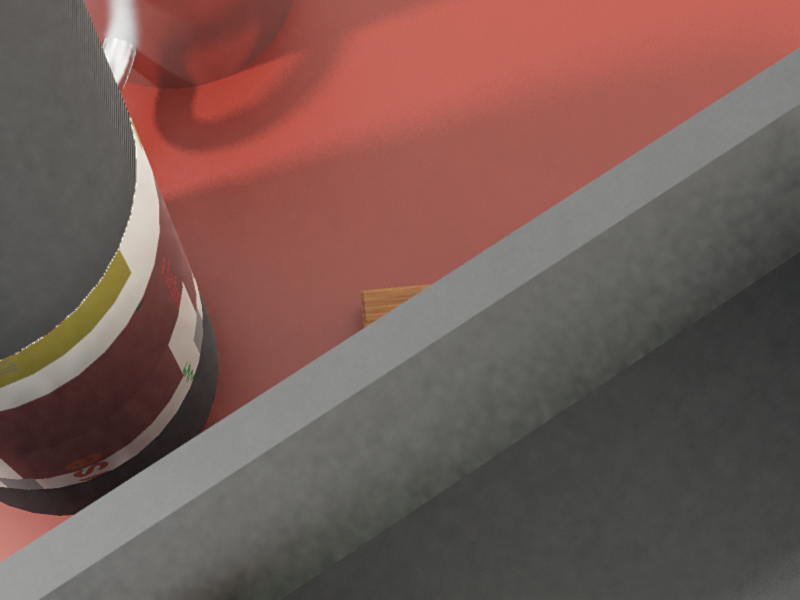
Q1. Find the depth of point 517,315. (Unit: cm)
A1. 34.5 cm

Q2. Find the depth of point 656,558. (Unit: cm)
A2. 47.5 cm

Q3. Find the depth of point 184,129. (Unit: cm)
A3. 52.0 cm

